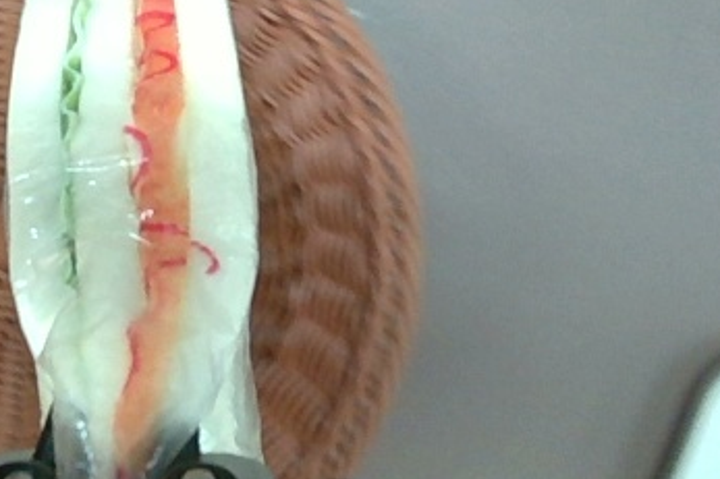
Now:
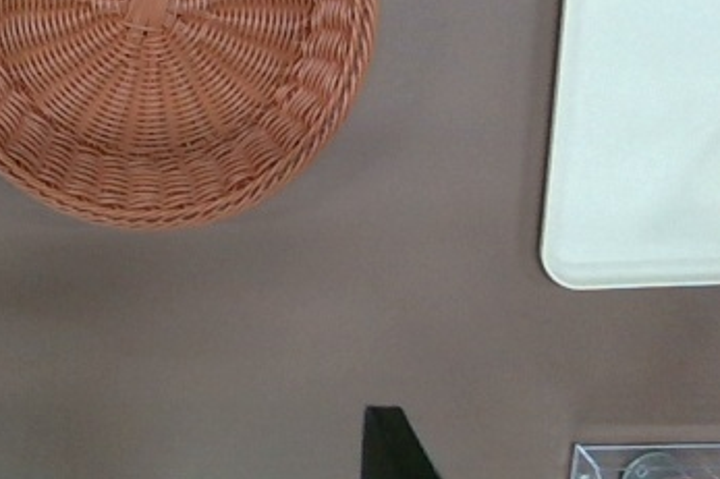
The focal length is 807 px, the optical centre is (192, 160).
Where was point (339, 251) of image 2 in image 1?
out of view
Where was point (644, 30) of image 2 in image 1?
out of view
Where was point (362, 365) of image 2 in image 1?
out of view
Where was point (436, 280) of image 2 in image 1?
out of view
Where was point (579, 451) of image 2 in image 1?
out of view
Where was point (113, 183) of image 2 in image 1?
out of view
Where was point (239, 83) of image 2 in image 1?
hidden
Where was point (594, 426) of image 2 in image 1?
out of view
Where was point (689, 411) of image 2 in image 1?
out of view
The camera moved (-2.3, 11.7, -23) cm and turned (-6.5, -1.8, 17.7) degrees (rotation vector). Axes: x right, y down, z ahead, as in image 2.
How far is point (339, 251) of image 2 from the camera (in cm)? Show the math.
In image 1: out of view, so can't triangulate
Estimated depth ≈ 61.7 cm
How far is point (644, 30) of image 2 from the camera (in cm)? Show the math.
In image 1: out of view, so can't triangulate
Estimated depth ≈ 57.6 cm
